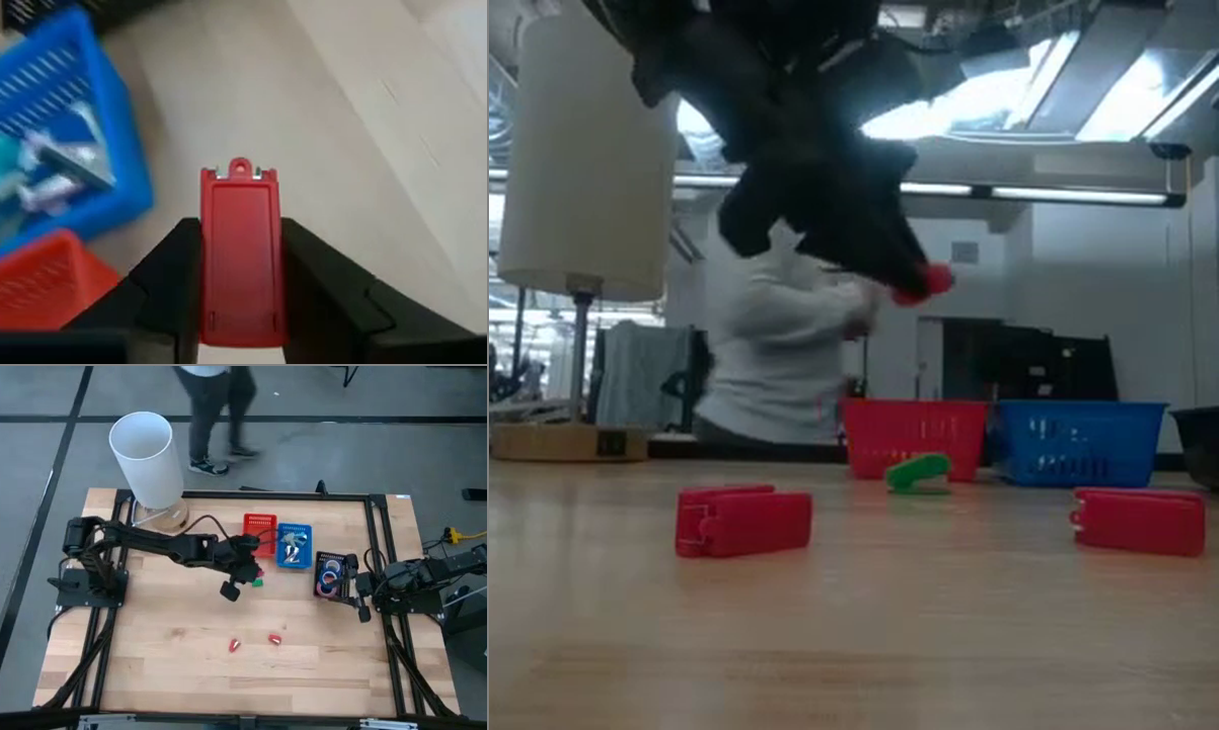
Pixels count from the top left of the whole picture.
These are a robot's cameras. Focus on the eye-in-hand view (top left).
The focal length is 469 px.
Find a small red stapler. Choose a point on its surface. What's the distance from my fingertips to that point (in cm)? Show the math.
Where the fingertips would meet: at (234, 239), depth ≈ 11.0 cm
Small red stapler: at (240, 259), depth ≈ 9.3 cm
Forward = object depth - fingertip depth = 9.3 - 11.0 = -1.7 cm
Right of the fingertips ≈ 0.0 cm
Down from the fingertips ≈ 0.1 cm
Straight-line distance = sqrt(forward^2 + right^2 + down^2) = sqrt((-1.7)^2 + 0.0^2 + 0.1^2) = 1.7 cm
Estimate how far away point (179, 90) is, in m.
0.277
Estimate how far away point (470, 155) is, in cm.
20.1
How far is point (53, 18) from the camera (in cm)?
28.2
